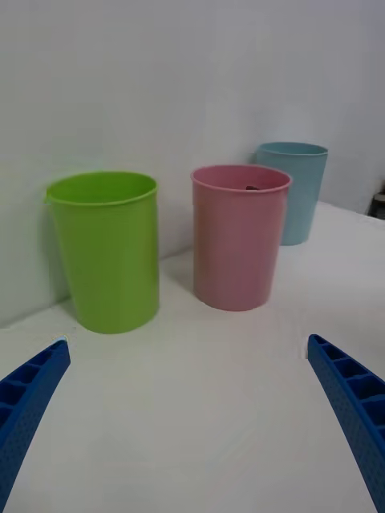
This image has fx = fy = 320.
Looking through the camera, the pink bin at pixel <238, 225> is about 48 cm away.
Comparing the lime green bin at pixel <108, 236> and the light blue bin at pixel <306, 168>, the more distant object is the light blue bin.
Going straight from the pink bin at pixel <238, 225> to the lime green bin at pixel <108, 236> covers 19 cm.
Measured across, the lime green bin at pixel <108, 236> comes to 14 cm.
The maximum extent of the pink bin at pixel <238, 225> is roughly 27 cm.
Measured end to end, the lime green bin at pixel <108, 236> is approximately 27 cm.
